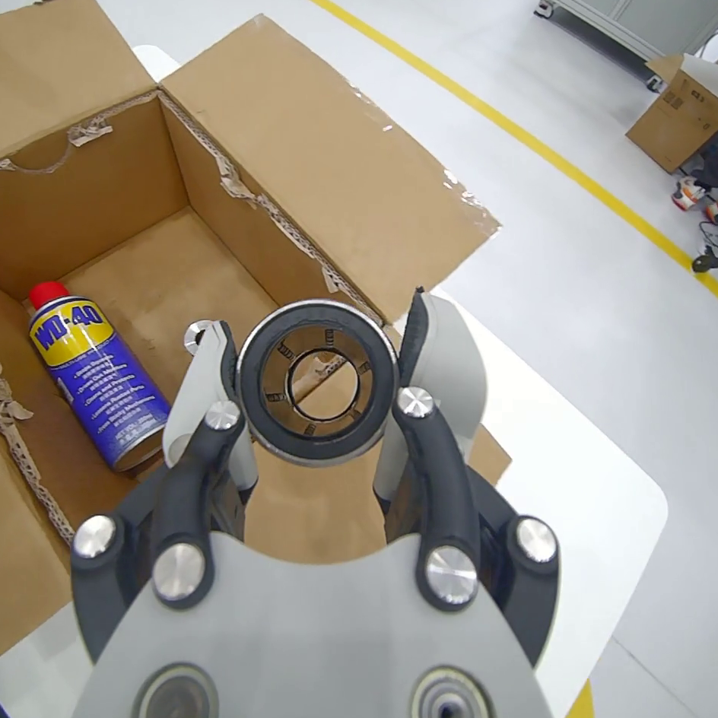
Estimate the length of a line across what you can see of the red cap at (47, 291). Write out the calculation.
Physical span ≈ 3.3 cm
Edges: (29, 300), (63, 285)
Span in the image = √((63 - 29)² + (300 - 285)²) = 37 px
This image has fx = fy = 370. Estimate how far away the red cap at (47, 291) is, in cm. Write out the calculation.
Depth = focal length · physical span / span in the image = 370 · 3.3 / 37 = 33.0 cm
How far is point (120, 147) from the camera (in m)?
0.337
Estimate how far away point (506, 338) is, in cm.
117.0
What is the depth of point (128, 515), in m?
0.077
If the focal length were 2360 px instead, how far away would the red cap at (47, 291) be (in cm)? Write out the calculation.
Depth = focal length · physical span / span in the image = 2360 · 3.3 / 37 = 210.5 cm
